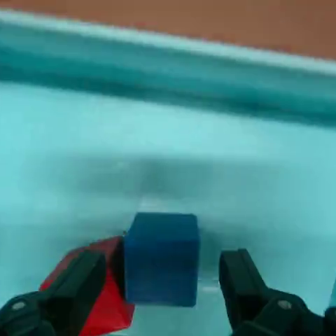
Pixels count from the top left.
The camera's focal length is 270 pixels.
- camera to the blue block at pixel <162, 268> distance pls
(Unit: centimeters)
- 17.5 centimeters
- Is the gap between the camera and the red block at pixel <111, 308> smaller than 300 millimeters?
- yep
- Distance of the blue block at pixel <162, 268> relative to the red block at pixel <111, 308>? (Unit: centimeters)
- 4.4 centimeters
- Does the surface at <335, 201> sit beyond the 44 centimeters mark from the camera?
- nope
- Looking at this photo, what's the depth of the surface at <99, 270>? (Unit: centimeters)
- 12.9 centimeters
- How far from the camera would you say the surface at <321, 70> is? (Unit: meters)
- 0.109 meters
